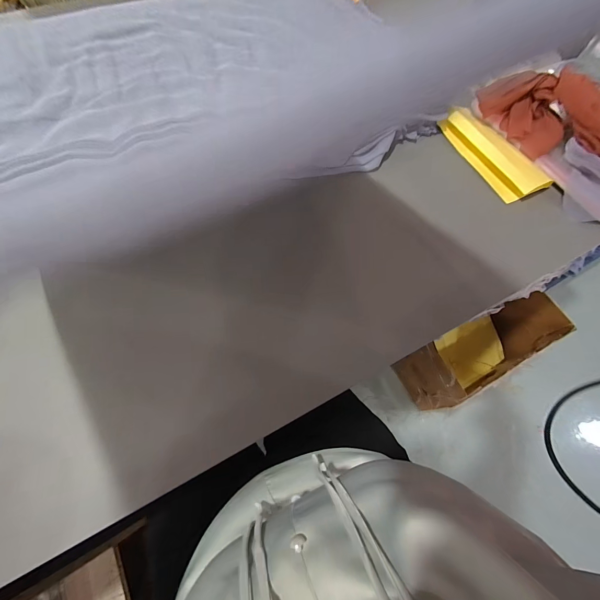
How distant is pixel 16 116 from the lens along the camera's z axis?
2.153ft

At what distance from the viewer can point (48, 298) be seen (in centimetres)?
43.9

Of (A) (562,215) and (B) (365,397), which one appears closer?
(A) (562,215)

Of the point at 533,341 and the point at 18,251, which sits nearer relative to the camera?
the point at 18,251

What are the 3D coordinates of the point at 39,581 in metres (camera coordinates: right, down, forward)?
(-0.400, 0.433, 0.453)

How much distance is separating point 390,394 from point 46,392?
37.70 inches

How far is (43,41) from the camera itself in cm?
65.4

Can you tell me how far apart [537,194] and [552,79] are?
0.722 ft

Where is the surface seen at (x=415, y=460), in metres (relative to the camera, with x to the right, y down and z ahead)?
(0.392, 0.543, 1.000)

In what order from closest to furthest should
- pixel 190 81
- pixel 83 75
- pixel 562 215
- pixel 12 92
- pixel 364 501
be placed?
pixel 364 501, pixel 562 215, pixel 12 92, pixel 83 75, pixel 190 81

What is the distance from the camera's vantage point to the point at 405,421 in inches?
41.23

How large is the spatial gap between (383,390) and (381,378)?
0.131 feet

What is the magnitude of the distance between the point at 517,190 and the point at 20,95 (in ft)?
3.447

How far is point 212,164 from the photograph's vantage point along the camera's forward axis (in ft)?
2.538

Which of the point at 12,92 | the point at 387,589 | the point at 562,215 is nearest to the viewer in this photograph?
the point at 387,589

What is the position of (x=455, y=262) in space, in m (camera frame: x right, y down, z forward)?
(0.257, -0.063, 0.487)

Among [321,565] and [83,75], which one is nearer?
[321,565]

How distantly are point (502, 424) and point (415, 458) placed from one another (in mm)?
348

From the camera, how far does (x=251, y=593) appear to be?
7.59 inches

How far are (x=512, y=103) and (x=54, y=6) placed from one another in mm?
1148

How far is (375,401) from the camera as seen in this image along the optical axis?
3.382 feet

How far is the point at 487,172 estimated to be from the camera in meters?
0.566

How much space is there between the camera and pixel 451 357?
1.048 meters
